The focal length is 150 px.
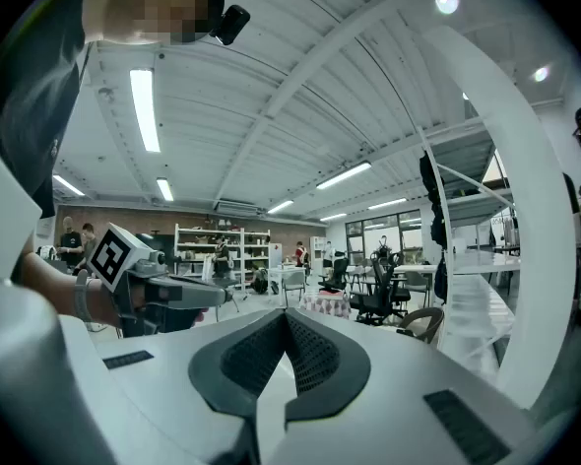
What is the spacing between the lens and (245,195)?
4002 mm

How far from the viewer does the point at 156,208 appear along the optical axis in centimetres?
343.8

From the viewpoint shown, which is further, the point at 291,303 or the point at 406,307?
the point at 291,303

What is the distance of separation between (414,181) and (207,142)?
15.019 feet

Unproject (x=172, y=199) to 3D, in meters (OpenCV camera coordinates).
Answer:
(-2.829, -0.796, 2.983)

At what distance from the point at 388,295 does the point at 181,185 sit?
4.645 meters

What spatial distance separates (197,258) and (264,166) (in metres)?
2.899

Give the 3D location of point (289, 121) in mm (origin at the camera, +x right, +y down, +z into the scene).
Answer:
(-18, -1492, 1731)

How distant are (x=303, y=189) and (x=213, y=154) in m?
2.198

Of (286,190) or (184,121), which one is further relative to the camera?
(286,190)

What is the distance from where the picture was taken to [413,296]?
2.335 metres

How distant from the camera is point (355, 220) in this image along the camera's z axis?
185.29 inches

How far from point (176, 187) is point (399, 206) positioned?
261.69 inches

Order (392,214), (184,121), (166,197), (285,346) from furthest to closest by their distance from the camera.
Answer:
(392,214), (166,197), (184,121), (285,346)

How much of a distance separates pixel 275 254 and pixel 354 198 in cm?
295.7

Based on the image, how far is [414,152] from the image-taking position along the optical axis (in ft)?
6.803

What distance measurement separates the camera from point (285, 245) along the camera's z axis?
468.6 centimetres

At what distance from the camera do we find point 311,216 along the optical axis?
4.725m

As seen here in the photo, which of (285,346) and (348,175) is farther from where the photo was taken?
(348,175)

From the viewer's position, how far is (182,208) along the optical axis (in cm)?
390.0

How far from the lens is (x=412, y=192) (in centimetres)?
349.9

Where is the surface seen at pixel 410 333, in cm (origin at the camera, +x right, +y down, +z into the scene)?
(98.8, 83.3, 88.9)

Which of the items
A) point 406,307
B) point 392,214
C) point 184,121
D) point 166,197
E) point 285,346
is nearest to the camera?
point 285,346
